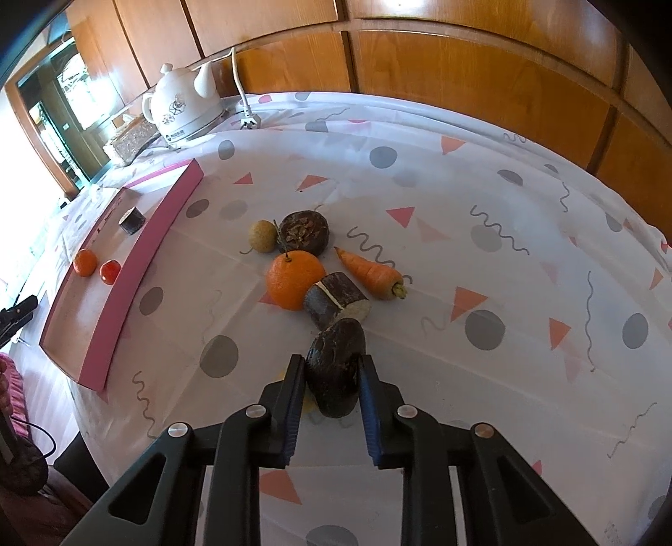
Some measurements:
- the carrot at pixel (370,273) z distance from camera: 17 centimetres
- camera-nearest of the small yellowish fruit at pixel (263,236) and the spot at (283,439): the spot at (283,439)
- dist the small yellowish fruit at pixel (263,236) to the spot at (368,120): 24 centimetres
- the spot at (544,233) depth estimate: 17 centimetres
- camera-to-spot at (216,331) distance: 18 centimetres
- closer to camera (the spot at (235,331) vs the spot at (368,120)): the spot at (235,331)
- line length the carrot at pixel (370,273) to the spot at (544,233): 17 centimetres
